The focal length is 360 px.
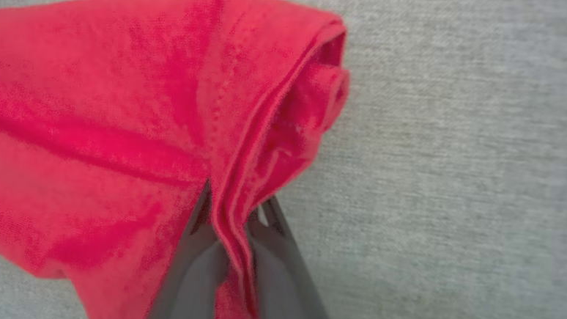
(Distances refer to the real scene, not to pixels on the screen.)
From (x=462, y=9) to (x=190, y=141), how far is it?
0.09m

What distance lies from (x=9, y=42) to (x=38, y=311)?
112 millimetres

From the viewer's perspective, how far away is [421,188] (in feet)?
0.37

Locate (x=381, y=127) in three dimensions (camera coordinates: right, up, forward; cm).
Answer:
(2.8, 0.9, 11.1)

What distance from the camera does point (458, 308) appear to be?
0.12 meters

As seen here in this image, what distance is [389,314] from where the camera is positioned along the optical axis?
12.0cm

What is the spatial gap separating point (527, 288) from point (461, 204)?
0.03 meters

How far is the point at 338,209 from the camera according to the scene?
0.12m

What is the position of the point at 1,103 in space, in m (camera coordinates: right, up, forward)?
(-0.106, 0.021, 0.119)

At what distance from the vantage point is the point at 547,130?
10.7 cm

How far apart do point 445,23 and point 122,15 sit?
0.312 feet

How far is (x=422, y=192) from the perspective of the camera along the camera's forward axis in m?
0.11

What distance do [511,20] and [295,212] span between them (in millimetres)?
80

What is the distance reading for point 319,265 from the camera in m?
0.12

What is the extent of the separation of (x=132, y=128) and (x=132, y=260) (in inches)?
1.83

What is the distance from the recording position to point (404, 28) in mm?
106

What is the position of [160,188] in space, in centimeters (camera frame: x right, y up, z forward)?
(-4.2, -1.0, 11.8)

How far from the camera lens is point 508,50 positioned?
0.344ft
